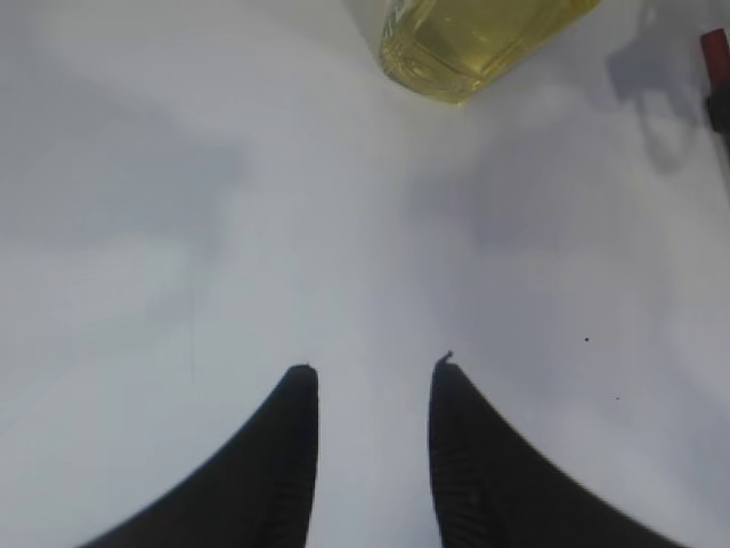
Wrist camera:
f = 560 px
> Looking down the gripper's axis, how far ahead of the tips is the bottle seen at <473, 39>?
approx. 17.3 centimetres
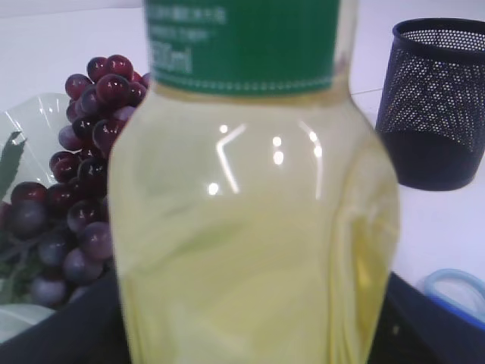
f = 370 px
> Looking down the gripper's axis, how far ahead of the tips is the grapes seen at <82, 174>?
approx. 8.6 centimetres
